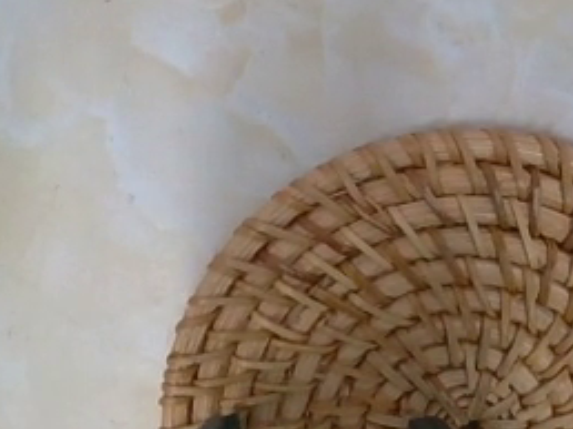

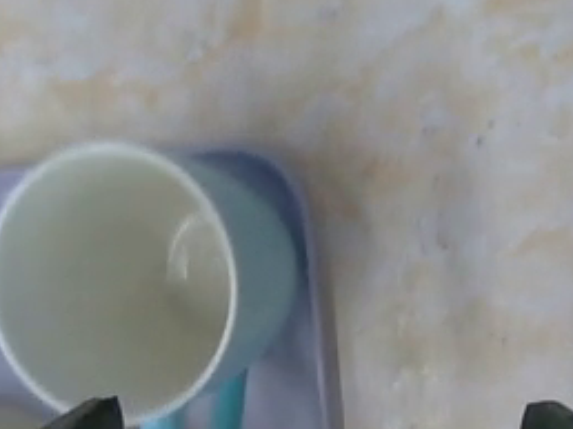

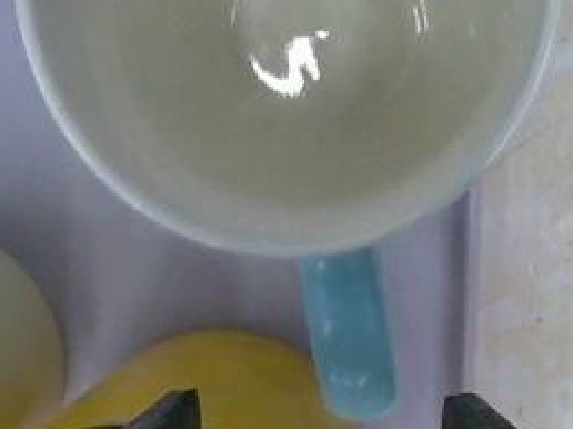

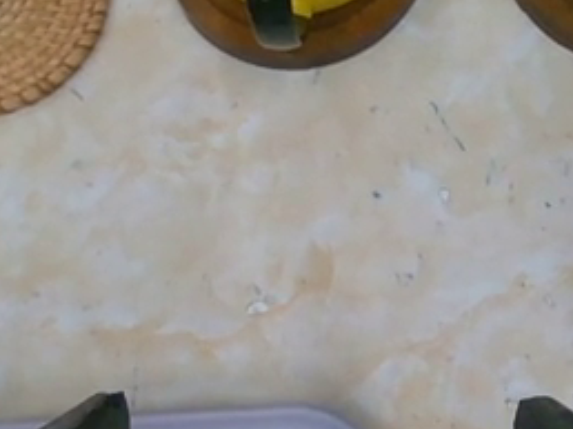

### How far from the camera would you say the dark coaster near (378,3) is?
The scene depth at the dark coaster near (378,3) is 13.8 in.

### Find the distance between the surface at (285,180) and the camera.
Seen from the camera, the surface at (285,180) lies at a depth of 13.6 in.

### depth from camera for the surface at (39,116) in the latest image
From the look of it, the surface at (39,116) in the latest image is 14.6 in from the camera.

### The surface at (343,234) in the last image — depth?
From the lens, the surface at (343,234) in the last image is about 13.3 in away.

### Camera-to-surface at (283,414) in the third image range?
The image puts the surface at (283,414) in the third image at a depth of 7.3 in.

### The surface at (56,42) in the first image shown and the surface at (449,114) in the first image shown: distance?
Measured in 3D, the distance from the surface at (56,42) in the first image shown to the surface at (449,114) in the first image shown is 2.5 in.

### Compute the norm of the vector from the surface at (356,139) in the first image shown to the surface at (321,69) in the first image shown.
Measured in 3D, the distance from the surface at (356,139) in the first image shown to the surface at (321,69) in the first image shown is 0.5 in.

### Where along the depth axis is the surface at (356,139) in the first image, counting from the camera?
The distance between the camera and the surface at (356,139) in the first image comes out to 5.7 in.

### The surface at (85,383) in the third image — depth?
Relative to the camera, the surface at (85,383) in the third image sits at a depth of 10.0 in.

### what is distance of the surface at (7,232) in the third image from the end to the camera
The camera is separated from the surface at (7,232) in the third image from the end by 10.5 in.

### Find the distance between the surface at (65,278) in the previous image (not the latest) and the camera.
Along the camera's viewing axis, the surface at (65,278) in the previous image (not the latest) is 9.8 in out.

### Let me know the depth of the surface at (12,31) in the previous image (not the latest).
Looking through the camera, the surface at (12,31) in the previous image (not the latest) is about 9.6 in away.

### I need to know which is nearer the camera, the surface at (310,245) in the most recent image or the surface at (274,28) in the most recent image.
Between the surface at (310,245) in the most recent image and the surface at (274,28) in the most recent image, the one that comes first in depth is the surface at (274,28) in the most recent image.

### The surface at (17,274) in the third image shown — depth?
The surface at (17,274) in the third image shown has a depth from the camera of 9.7 in.

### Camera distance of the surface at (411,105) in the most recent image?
The depth of the surface at (411,105) in the most recent image is 13.7 in.

